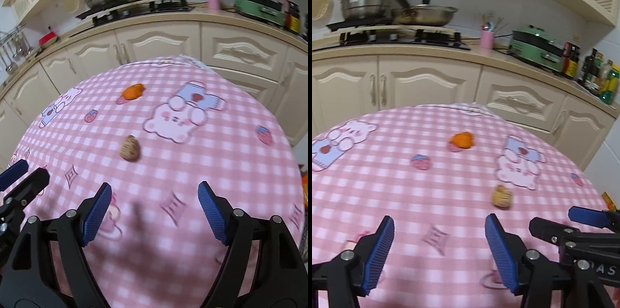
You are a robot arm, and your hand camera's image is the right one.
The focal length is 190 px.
### How much distance lies between the green appliance @ column 538, row 45 and the orange crumpled scrap @ column 461, row 140, point to point? No need to be exact.
~29 in.

### does the orange crumpled scrap @ column 461, row 140 sit closer to the lens than the green appliance @ column 538, row 45 does
True or false?
True.

### From the camera's point of view, is the tan crumpled ball @ column 502, row 196 more than 16 in away? True or false?
False.

### Which sits closer to the camera, the pink checked cloth @ column 406, row 210 or point column 504, row 173, in this frame?
The pink checked cloth @ column 406, row 210.

### Where along the depth axis is point column 490, row 96, counting from the camera? No need to be exact.
~29 in.

### For my depth test, please say which of point column 551, row 206 and point column 376, row 60 is the farther object.
Point column 376, row 60.

### distance from camera to point column 558, row 164? No need to be exact.
~13 in.

### Which one is closer up, point column 465, row 16 or point column 377, row 292?
Point column 377, row 292.

